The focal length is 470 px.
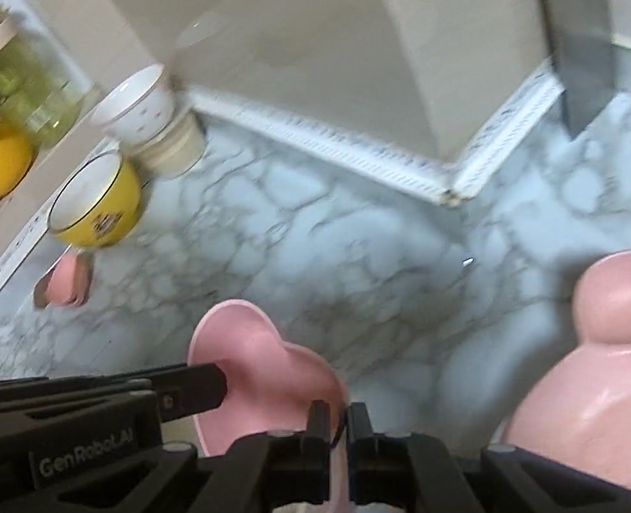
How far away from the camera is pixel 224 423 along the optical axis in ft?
0.593

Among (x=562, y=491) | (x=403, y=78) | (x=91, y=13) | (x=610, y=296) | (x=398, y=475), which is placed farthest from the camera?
(x=91, y=13)

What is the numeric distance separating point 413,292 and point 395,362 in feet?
0.191

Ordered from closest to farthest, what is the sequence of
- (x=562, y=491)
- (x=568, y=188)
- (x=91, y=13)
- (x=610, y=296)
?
(x=562, y=491), (x=610, y=296), (x=568, y=188), (x=91, y=13)

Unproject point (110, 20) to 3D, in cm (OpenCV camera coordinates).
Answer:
(-28.0, -32.8, 55.7)

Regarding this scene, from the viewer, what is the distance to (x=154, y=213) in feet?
1.939

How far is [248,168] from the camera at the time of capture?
0.556m

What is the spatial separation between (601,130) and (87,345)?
0.581 meters

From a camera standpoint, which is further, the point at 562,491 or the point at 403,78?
the point at 403,78

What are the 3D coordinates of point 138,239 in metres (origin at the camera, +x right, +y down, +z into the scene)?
(-0.222, -0.025, 0.575)

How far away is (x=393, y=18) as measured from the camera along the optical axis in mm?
237

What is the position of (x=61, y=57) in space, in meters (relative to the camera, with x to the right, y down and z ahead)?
(-0.384, -0.309, 0.610)

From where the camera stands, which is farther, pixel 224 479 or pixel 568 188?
pixel 568 188

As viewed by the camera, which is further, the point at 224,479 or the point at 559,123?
the point at 559,123

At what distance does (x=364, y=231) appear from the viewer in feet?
1.380

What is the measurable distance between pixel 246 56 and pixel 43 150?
377mm

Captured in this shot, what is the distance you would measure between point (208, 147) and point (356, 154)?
300 millimetres

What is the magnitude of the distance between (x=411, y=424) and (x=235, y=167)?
0.379m

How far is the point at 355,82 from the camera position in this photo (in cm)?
31.9

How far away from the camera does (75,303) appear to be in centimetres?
53.9

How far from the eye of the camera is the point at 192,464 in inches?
3.29

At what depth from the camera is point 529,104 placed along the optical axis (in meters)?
0.347

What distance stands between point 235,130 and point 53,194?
11.27 inches
